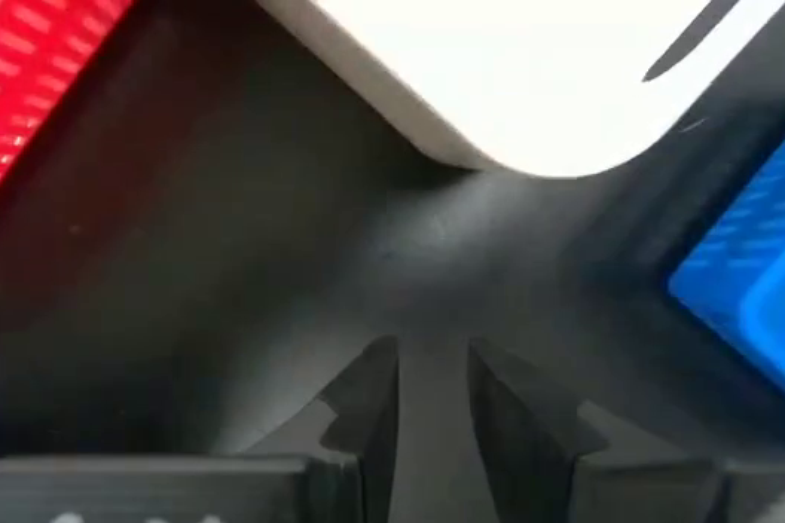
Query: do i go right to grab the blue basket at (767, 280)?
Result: Yes
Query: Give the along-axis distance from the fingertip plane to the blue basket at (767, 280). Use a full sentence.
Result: The remaining forward travel before the fingers are even with the blue basket at (767, 280) is 0.023 m.
